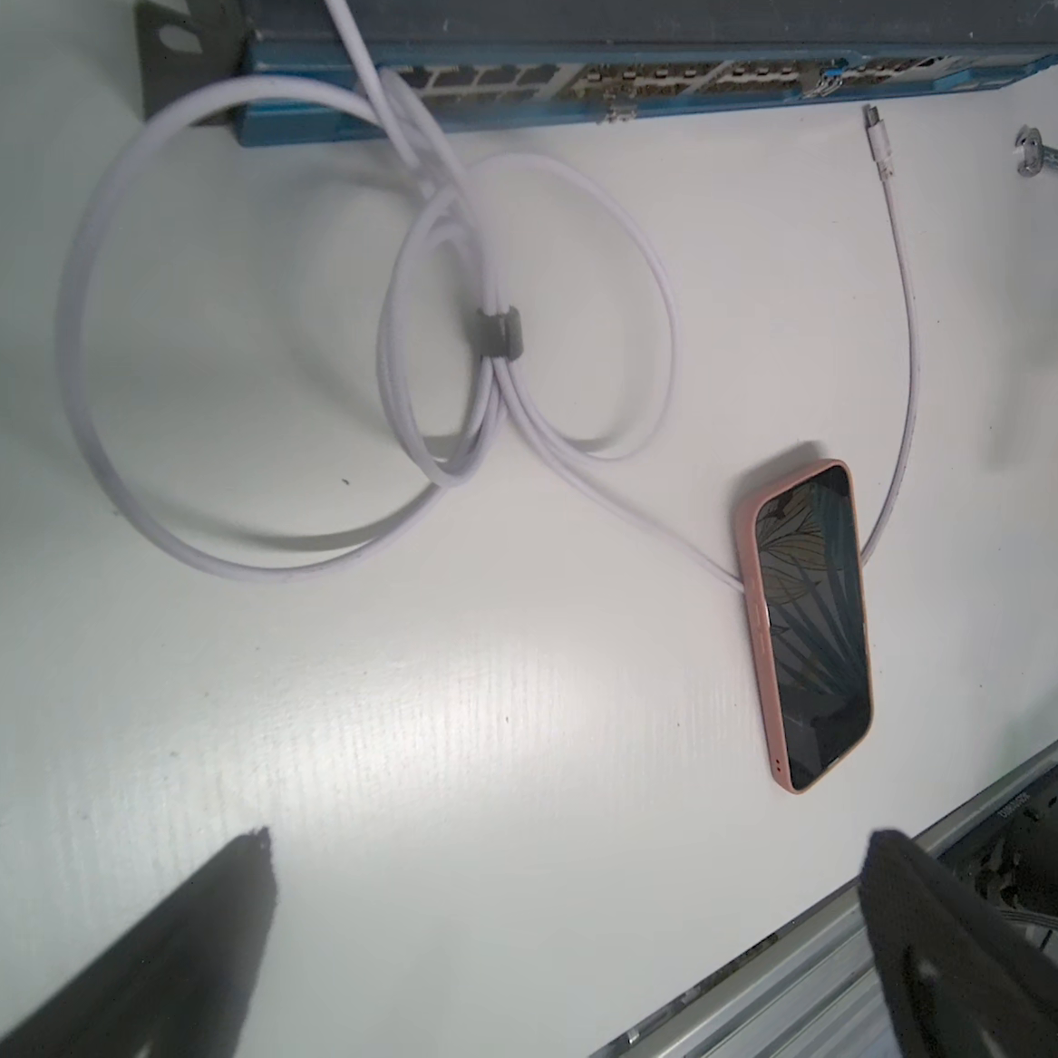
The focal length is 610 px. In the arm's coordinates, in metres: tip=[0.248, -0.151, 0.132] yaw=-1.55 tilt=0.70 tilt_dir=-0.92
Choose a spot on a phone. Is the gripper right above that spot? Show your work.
Phone: pixel (799, 561)
Going straight down, the gripper lands at: (356, 656)
Gap right in the image ≈ 0.202 m
Gap up in the image ≈ 0.013 m
Image right, in the arm's axes = (cos(yaw), sin(yaw)) = (cos(-1.55), sin(-1.55)) = (0.021, -1.000)
Image up, in the arm's axes = (-sin(yaw), cos(yaw)) = (1.000, 0.021)
Move = gap right × image right + gap up × image up = 0.202 × (0.021, -1.000) + 0.013 × (1.000, 0.021) = (0.017, -0.202) m
Target = tip + move = (0.248, -0.151) + (0.017, -0.202) = (0.265, -0.353) m
Distance to move = √(0.017² + (-0.202)²) = 0.203 m
Lined up (within 0.02 m)? 0.203 ≥ 0.02, so no
